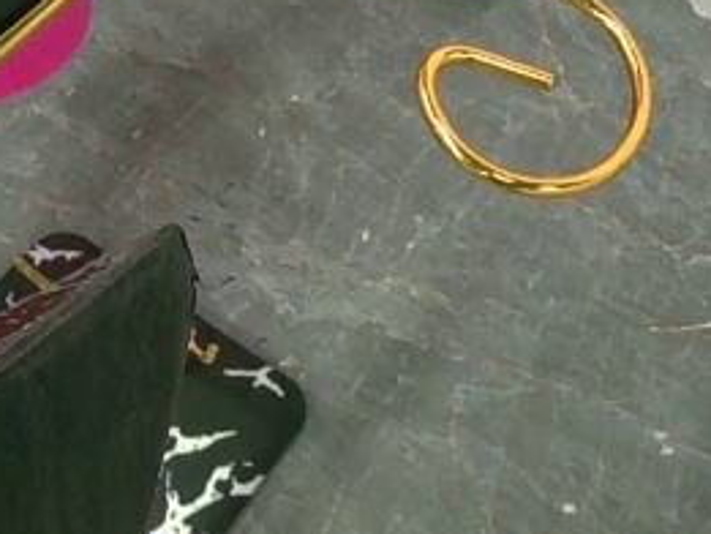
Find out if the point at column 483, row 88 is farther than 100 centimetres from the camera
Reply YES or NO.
NO.
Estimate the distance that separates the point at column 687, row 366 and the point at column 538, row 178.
11.2 centimetres.
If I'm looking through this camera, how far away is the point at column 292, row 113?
52.7 centimetres.
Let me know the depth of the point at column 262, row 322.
48.9 centimetres.
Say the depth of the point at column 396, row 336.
48.9 centimetres.
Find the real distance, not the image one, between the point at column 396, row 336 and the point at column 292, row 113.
12.3 centimetres.
